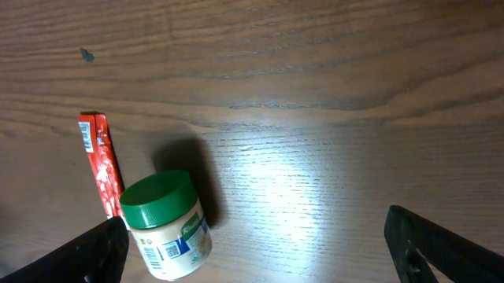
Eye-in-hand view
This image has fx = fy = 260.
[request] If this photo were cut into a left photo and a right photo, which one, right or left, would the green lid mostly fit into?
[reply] left
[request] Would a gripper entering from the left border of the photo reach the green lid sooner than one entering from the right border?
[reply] yes
